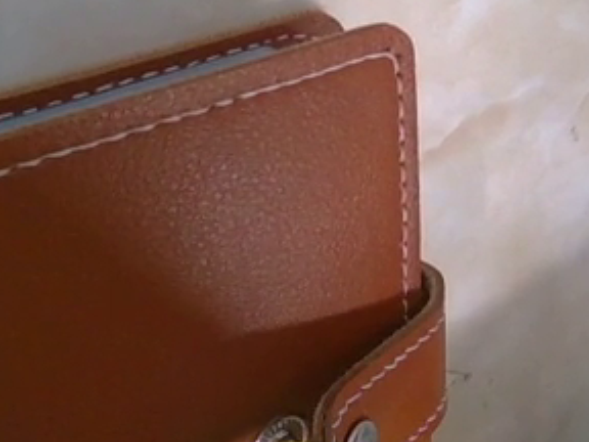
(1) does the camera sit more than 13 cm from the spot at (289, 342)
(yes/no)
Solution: No
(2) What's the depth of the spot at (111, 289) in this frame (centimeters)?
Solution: 8.5 cm
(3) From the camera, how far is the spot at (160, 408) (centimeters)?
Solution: 9.2 cm
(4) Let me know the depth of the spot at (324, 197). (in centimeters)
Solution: 9.7 cm
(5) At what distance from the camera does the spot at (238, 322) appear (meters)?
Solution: 0.094 m
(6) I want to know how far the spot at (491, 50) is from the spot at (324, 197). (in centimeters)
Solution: 5.6 cm
